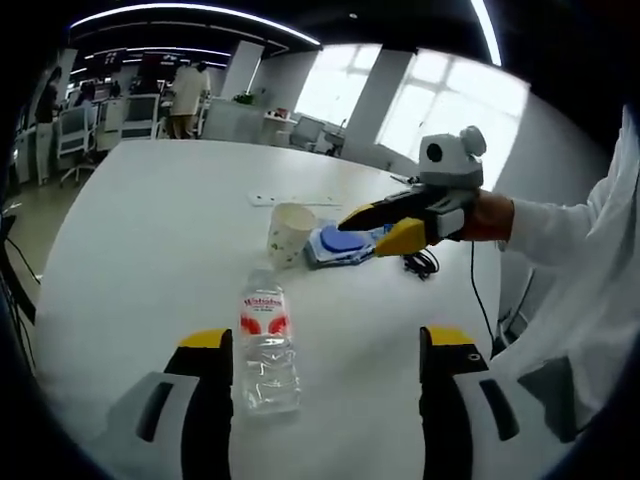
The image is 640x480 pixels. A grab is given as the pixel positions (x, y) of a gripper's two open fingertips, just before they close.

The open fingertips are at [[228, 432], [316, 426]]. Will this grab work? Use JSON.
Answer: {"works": false, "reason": "misses"}

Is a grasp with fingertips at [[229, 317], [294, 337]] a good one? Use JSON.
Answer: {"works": true}

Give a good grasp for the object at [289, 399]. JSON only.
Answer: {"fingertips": [[227, 332], [294, 333]]}

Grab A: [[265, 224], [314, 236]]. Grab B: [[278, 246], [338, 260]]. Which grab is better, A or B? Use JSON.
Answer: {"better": "A", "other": "slips"}

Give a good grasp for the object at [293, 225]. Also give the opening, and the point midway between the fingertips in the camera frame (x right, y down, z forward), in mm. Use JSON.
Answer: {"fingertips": [[262, 223], [317, 241]], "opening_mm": 87, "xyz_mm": [-55, -9, 314]}

